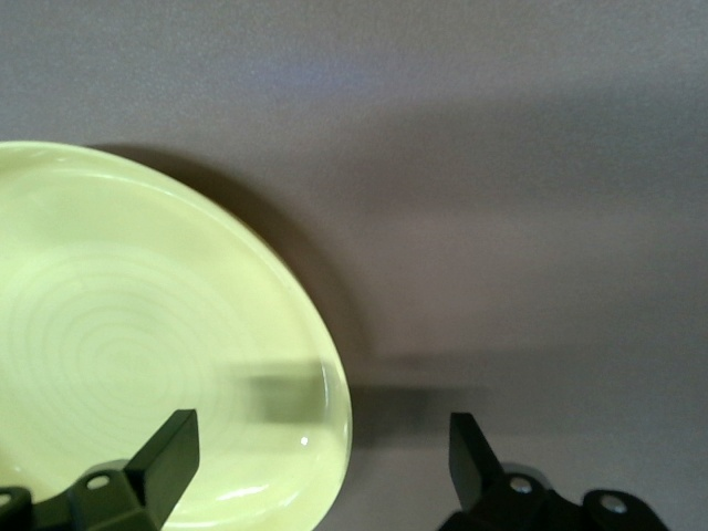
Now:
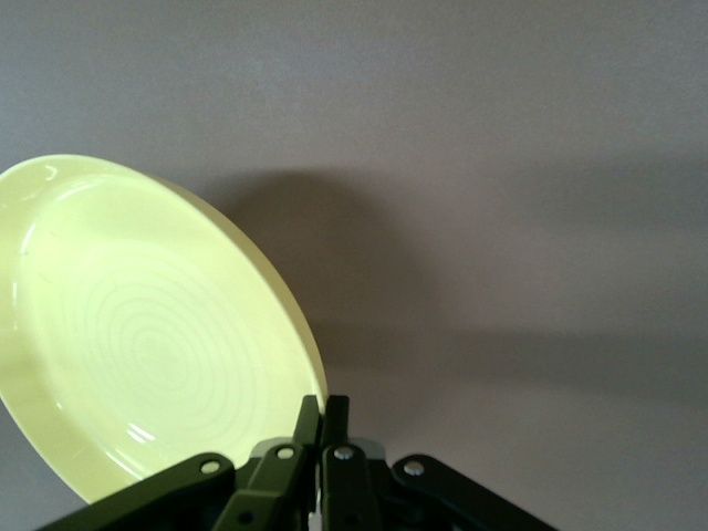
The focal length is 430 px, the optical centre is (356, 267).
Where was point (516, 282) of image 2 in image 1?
[432, 190]
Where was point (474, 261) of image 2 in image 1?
[362, 163]
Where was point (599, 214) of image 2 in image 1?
[550, 52]
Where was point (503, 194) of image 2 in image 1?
[394, 36]
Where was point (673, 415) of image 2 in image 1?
[680, 366]
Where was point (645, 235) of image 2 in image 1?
[626, 80]
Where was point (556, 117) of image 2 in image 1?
out of view
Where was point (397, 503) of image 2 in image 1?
on the gripper
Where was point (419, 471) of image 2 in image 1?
on the gripper
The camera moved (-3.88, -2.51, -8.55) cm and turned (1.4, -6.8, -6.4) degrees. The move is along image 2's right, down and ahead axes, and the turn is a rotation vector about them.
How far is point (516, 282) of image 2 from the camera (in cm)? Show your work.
In image 1: (432, 190)
Lens distortion: small
Corrected for the turn = (432, 190) rotated by (-1.4, 6.8, 6.4) degrees = (493, 211)
Shift in y = 211 − 282 = -71 px
Pixels from centre = 211 − 267 = -56 px
Depth = (focal length × move down − pixels from centre × move ahead) / shift = (430 × (-2.51) − (-56) × (-8.55)) / (-71) = (-1079.3 − 478.8) / (-71) = -1558.1 / (-71) = 21.9 cm
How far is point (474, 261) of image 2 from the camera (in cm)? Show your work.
In image 1: (362, 163)
Lens distortion: small
Corrected for the turn = (362, 163) rotated by (-1.4, 6.8, 6.4) degrees = (424, 177)
Shift in y = 177 − 261 = -84 px
Pixels from centre = 177 − 267 = -90 px
Depth = (focal length × move down − pixels from centre × move ahead) / shift = (430 × (-2.51) − (-90) × (-8.55)) / (-84) = (-1079.3 − 769.5) / (-84) = -1848.8 / (-84) = 22.0 cm
